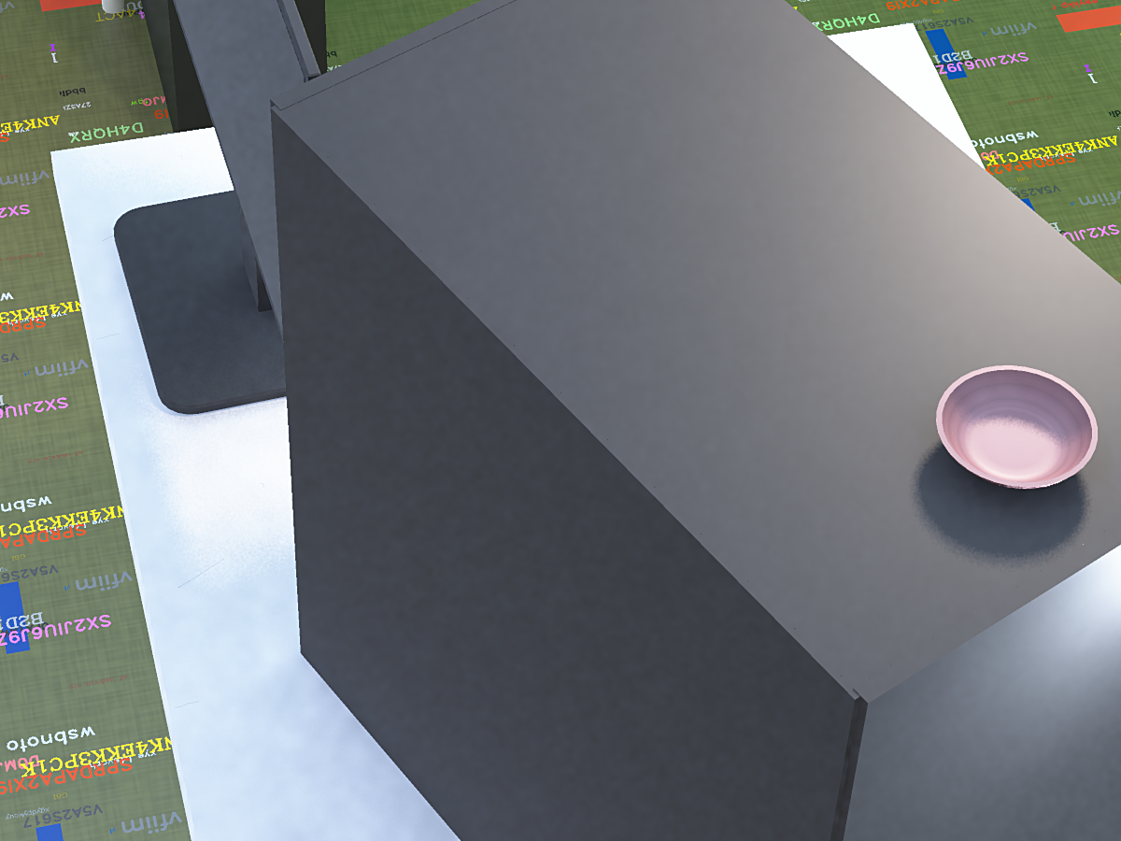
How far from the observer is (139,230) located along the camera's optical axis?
236.8cm

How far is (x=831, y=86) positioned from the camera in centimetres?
175.2

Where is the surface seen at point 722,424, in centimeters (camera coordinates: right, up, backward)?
(8.5, -0.2, -157.6)

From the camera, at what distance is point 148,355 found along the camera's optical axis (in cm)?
228.2

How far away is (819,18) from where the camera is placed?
150.76 inches

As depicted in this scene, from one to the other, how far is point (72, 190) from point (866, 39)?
679 mm

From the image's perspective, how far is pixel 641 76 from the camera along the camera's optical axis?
5.750 feet

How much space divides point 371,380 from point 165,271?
595mm

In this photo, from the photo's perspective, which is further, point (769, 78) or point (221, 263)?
point (221, 263)

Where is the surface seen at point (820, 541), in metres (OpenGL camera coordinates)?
(0.131, -0.061, -1.526)

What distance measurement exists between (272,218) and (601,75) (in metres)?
0.383

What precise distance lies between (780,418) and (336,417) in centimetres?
37.3

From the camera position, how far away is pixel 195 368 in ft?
7.458

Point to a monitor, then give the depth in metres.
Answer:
(207, 235), 2.366 metres

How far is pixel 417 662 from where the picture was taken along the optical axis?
193.1cm

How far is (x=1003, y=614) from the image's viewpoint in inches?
59.00

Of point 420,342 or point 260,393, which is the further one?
point 260,393

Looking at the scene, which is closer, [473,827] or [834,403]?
[834,403]
